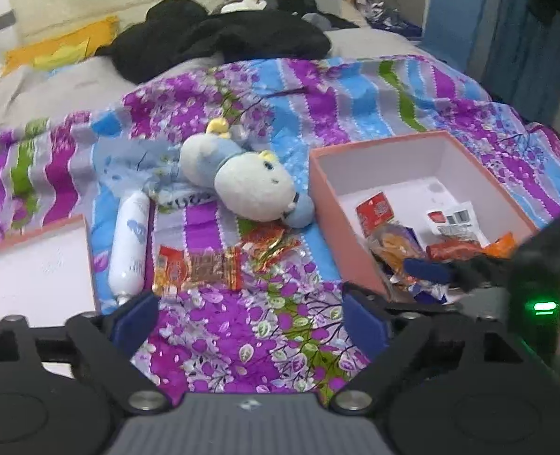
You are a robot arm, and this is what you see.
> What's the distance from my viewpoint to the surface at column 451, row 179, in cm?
66.7 cm.
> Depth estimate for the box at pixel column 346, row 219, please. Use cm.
47.9 cm.
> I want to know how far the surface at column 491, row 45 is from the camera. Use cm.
192.6 cm.
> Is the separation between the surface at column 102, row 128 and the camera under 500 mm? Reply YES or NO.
NO.
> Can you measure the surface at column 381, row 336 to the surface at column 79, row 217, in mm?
651 mm.
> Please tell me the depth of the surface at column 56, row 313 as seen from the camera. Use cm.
48.7 cm.
